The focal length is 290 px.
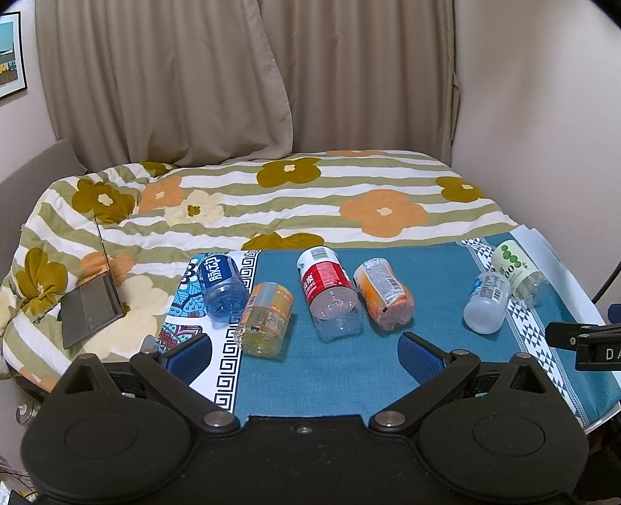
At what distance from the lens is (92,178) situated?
39.77 inches

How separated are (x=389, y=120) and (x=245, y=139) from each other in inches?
29.48

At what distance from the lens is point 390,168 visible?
1.13 metres

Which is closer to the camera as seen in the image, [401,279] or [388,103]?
[401,279]

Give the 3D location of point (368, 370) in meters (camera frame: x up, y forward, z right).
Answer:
(-0.119, 0.327, 0.076)

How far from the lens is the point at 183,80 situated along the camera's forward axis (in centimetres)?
107.8

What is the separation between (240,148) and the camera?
1.34 m

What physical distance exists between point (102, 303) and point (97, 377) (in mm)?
784

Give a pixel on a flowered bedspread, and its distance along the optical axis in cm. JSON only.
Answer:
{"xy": [311, 194], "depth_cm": 100.2}

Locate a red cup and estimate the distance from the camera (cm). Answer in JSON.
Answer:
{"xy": [330, 292], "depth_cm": 34.9}

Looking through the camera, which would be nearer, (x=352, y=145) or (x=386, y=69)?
(x=386, y=69)

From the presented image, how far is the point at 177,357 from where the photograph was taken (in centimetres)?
10.7

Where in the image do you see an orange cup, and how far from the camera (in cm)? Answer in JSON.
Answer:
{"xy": [383, 291], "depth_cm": 34.2}

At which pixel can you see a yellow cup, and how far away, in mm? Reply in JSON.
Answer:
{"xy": [265, 319], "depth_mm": 324}

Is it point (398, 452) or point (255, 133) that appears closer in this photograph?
point (398, 452)

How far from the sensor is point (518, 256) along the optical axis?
36.7 centimetres

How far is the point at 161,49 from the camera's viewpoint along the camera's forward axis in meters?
0.96

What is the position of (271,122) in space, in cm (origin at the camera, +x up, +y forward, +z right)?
(67.9, 121.1, -15.1)

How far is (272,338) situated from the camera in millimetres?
321

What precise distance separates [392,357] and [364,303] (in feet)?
0.31

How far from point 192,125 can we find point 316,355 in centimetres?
136.7

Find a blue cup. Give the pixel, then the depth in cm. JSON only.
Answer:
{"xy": [222, 288], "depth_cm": 36.1}
